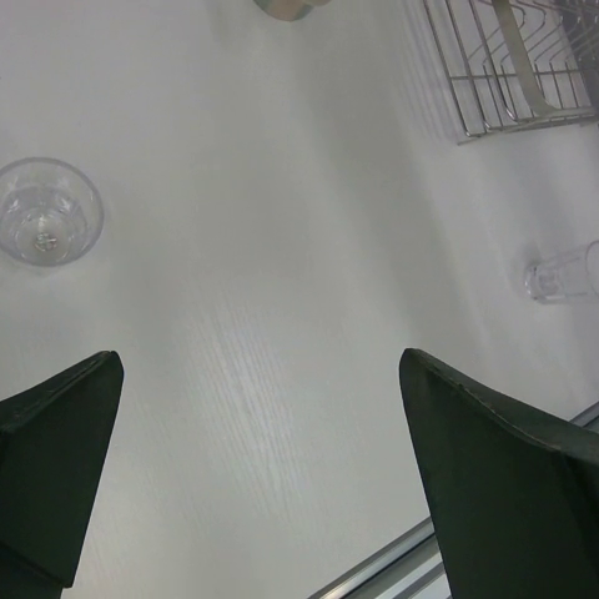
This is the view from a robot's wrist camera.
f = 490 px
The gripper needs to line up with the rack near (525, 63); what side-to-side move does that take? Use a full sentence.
To be in line with the rack near (525, 63), the fingertips should slide 22.9 centimeters to the right.
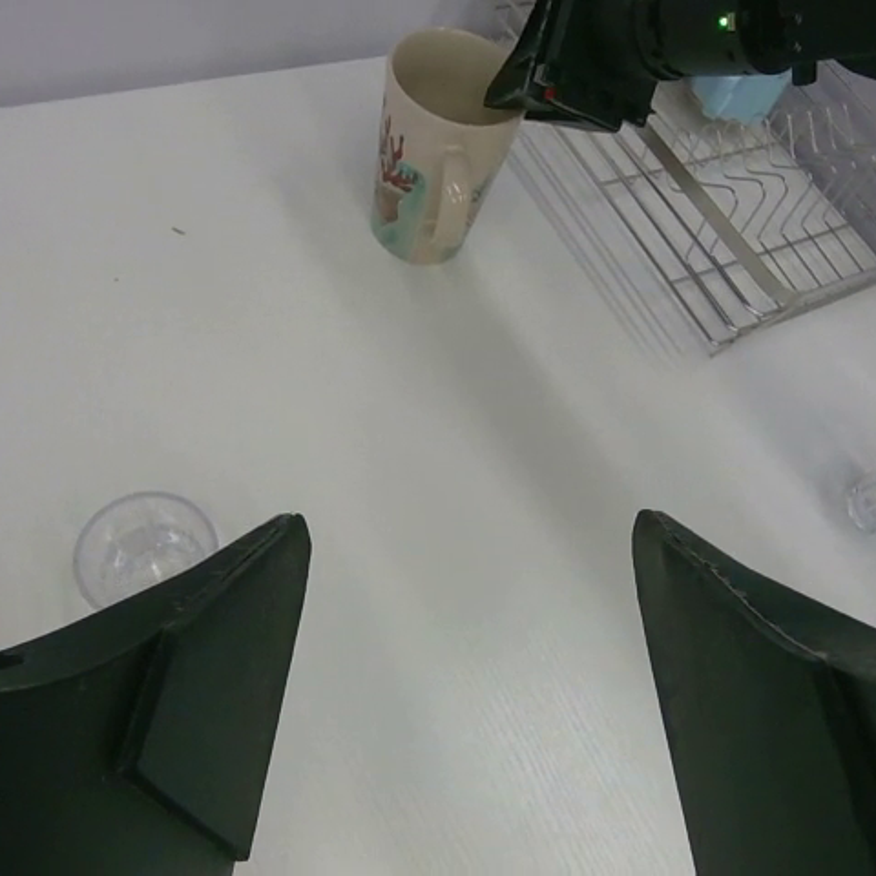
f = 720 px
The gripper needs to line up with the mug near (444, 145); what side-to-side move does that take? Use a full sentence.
To be in line with the mug near (444, 145), the fingertips should slide 1.6 centimeters to the left.
